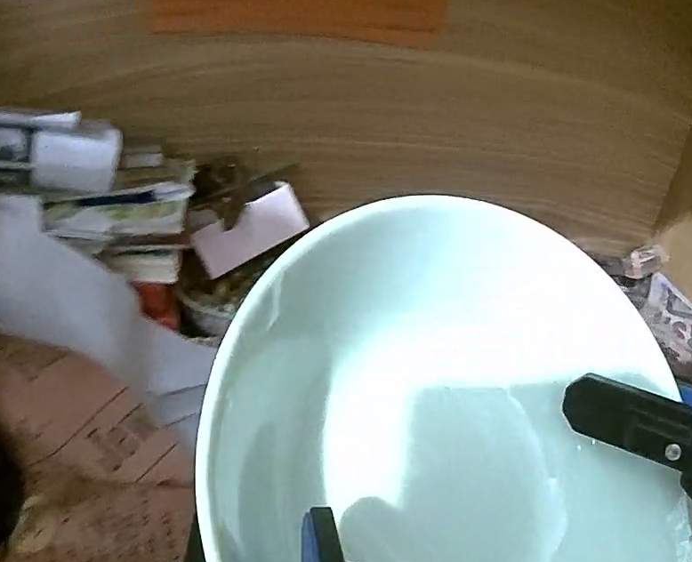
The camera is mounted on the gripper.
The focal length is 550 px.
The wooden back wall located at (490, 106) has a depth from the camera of 42.4 cm.
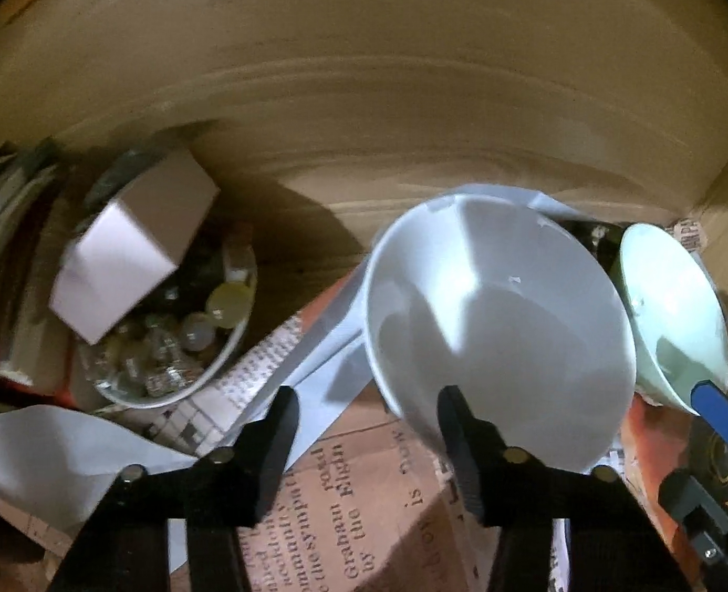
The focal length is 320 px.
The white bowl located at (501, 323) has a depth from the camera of 16.9 cm.
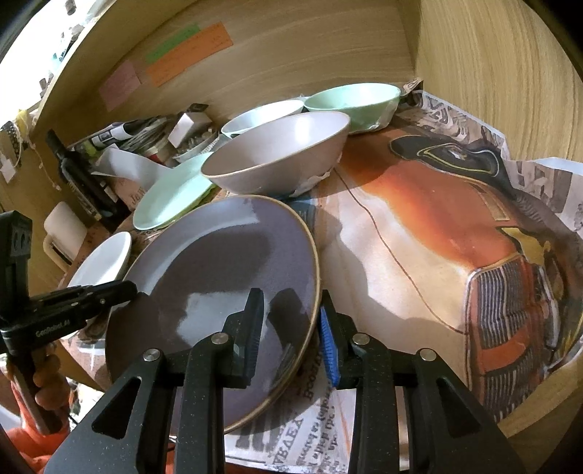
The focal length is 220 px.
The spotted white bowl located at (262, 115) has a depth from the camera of 37.1 cm.
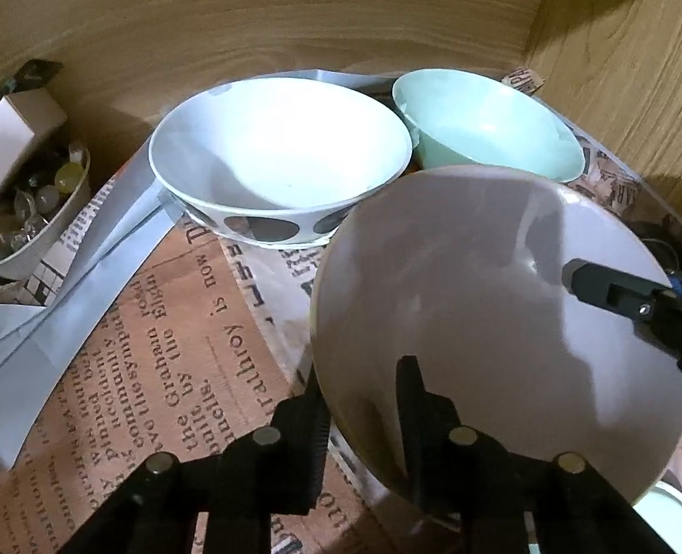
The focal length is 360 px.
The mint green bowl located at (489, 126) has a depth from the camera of 26.1 cm.
